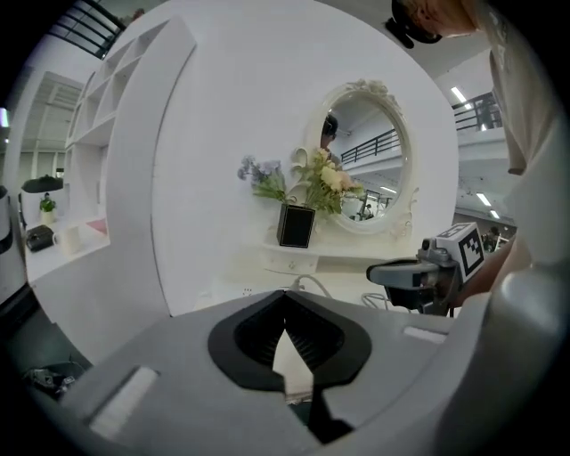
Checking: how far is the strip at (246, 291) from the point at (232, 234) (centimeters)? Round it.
32 centimeters
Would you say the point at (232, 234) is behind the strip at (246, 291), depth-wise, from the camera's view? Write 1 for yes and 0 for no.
1
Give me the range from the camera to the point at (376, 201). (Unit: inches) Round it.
21 inches
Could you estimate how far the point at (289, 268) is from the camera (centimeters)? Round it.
41 centimeters
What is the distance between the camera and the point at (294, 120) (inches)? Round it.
17 inches
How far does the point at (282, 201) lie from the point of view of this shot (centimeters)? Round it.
44 centimeters
